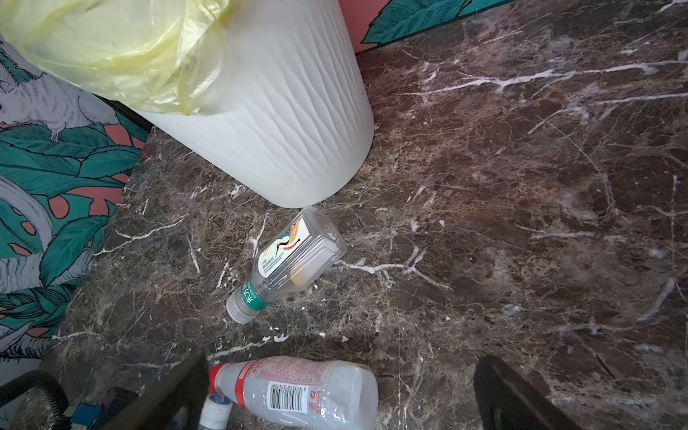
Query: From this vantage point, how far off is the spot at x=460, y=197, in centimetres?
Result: about 30.9 centimetres
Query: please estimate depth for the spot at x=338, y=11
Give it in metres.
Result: about 0.275 metres
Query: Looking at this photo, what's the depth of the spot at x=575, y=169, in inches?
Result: about 10.8 inches
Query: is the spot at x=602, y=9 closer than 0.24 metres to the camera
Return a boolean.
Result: false
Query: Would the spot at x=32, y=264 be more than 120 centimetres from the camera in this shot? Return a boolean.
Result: false
